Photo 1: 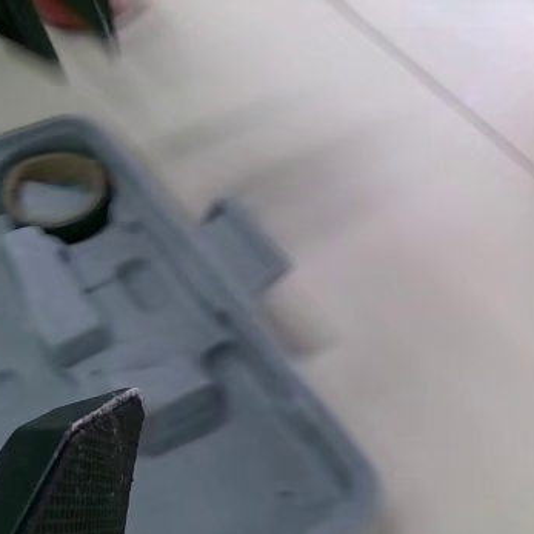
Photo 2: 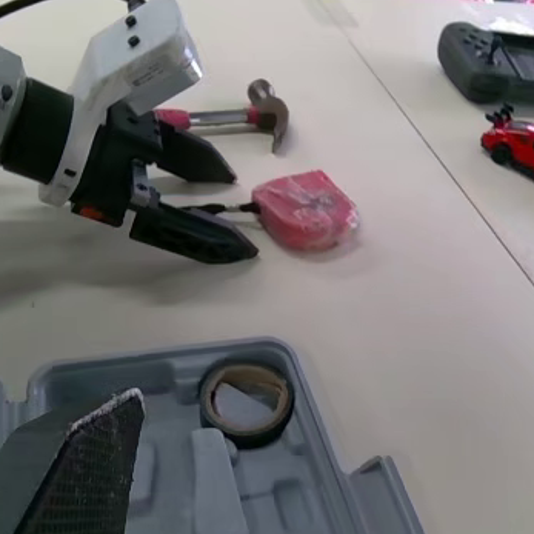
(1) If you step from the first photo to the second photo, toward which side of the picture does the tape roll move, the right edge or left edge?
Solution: right edge
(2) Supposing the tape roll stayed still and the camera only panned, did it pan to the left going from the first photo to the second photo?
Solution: yes
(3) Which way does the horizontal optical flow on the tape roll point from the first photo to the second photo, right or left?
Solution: right
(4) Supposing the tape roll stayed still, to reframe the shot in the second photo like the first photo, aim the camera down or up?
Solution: down
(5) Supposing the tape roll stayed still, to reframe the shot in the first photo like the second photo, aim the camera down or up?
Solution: up
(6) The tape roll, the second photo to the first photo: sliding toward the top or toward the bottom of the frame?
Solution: toward the top
